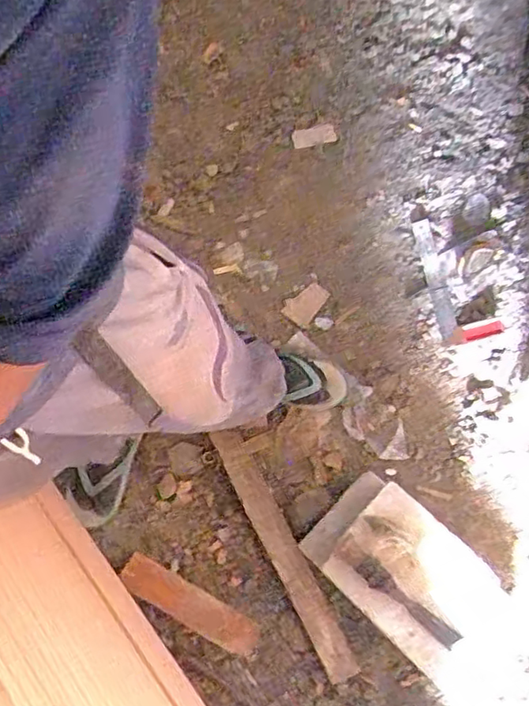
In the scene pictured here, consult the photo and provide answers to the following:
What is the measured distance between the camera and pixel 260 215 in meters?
1.42

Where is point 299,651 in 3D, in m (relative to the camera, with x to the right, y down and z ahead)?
(0.062, 0.528, 1.057)

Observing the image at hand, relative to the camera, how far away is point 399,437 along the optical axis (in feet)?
3.80

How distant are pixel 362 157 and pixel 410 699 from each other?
3.599ft

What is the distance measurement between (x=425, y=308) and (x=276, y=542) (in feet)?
1.79

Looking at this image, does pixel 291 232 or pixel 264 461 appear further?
pixel 291 232

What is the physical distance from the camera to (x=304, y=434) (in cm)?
120.5

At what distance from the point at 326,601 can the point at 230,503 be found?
9.70 inches

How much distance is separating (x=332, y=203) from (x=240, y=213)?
0.22 meters

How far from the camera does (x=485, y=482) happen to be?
3.690 ft

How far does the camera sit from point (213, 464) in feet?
3.84

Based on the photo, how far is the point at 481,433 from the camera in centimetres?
113.2

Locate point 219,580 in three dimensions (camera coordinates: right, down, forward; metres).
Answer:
(-0.083, 0.420, 1.111)

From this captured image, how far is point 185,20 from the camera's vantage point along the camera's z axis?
1.68m

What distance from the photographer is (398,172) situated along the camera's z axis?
131.5cm

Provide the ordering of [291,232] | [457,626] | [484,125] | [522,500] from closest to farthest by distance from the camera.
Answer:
[457,626] → [522,500] → [484,125] → [291,232]

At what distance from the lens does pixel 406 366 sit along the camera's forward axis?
1.23 metres

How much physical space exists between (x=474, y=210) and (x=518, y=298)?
0.22 metres

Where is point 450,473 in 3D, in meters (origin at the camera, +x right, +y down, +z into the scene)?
(0.357, 0.231, 1.154)

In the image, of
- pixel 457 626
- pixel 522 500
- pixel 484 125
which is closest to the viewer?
pixel 457 626

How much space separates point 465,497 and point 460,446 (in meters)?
0.10

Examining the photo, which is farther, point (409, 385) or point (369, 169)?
point (369, 169)

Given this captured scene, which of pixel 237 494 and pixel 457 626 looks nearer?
pixel 457 626
